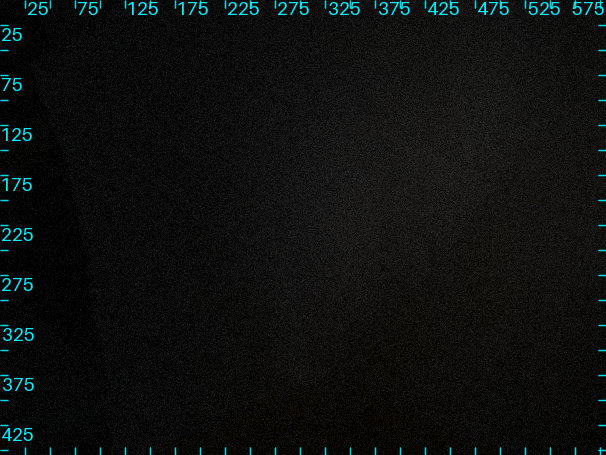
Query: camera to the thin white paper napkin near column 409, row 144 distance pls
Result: 9.8 cm
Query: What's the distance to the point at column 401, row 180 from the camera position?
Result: 9.8 cm
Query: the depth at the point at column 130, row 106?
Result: 12.3 cm
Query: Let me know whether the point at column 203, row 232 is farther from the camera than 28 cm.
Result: No
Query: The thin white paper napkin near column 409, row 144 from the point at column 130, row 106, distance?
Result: 6.4 cm
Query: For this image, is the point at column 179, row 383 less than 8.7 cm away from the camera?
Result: No
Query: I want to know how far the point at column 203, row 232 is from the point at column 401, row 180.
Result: 4.4 cm
